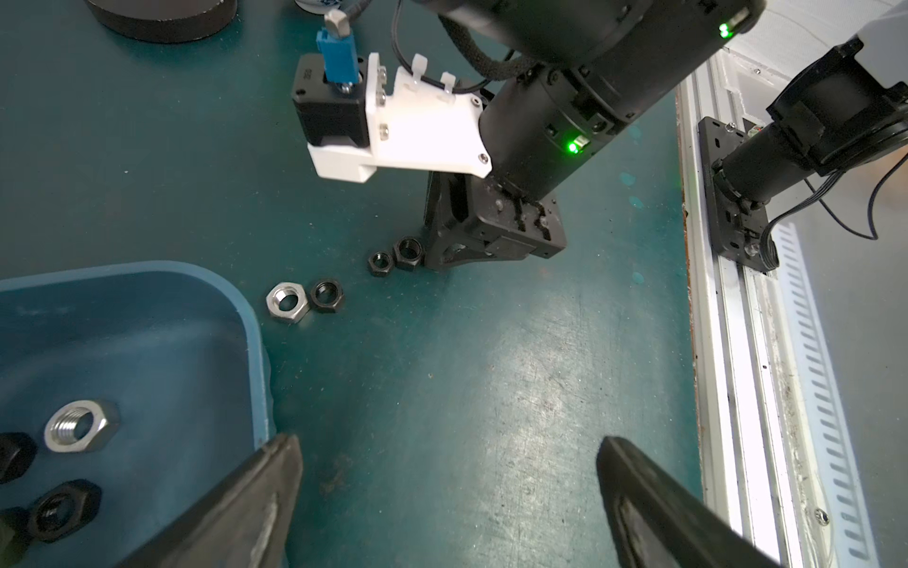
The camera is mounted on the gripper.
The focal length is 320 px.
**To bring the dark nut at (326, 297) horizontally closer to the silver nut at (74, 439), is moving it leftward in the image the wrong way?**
no

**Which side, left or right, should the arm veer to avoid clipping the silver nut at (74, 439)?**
right

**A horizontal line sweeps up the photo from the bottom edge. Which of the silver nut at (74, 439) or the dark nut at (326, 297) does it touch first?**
the silver nut

